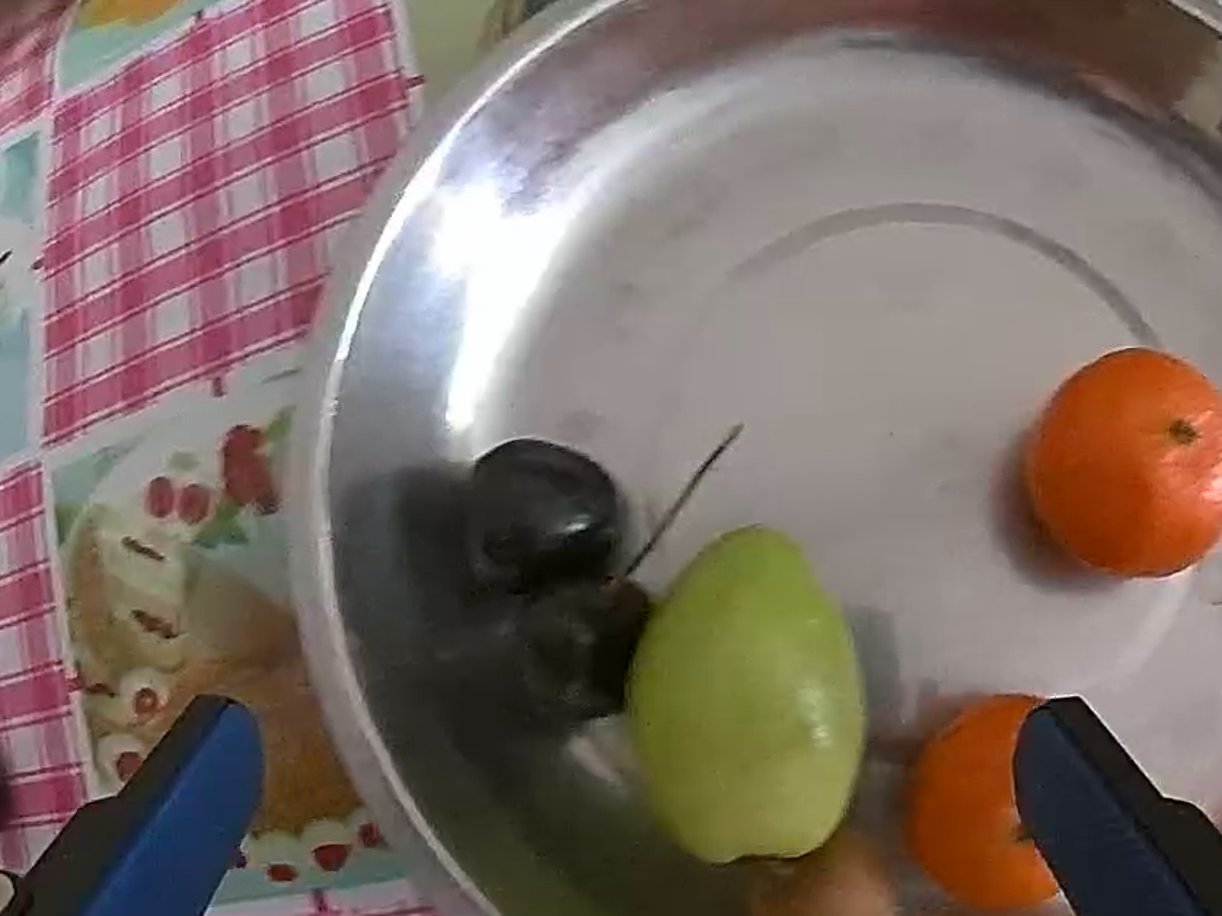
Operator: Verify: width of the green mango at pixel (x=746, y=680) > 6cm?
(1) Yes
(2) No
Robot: 2
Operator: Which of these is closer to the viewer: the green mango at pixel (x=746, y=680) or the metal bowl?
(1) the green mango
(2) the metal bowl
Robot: 1
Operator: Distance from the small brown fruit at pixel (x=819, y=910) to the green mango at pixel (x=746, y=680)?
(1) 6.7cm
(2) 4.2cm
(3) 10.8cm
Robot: 2
